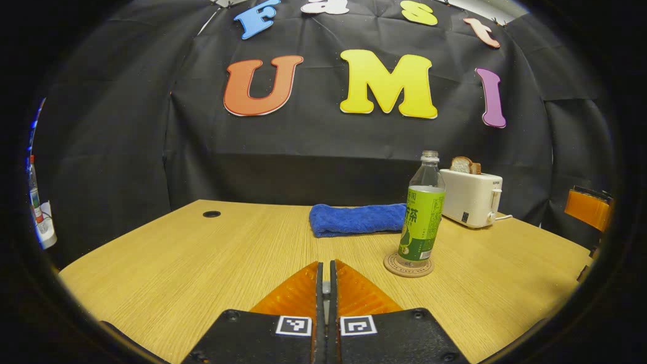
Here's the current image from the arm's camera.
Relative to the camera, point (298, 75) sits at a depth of 60.0 centimetres.
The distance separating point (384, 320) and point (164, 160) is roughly 87.6 centimetres.
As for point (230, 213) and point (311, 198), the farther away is point (311, 198).
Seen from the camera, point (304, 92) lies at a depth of 60.4 centimetres.
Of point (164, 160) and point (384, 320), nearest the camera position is point (384, 320).
